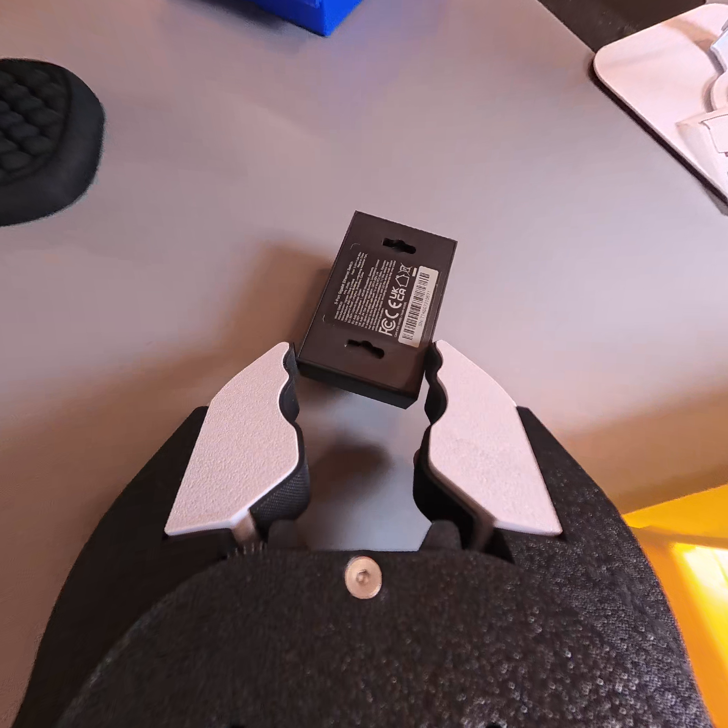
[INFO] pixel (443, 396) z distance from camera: 9 centimetres
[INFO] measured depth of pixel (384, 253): 14 centimetres
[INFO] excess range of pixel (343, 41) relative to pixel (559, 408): 8 centimetres
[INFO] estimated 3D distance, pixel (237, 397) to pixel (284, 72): 28 centimetres
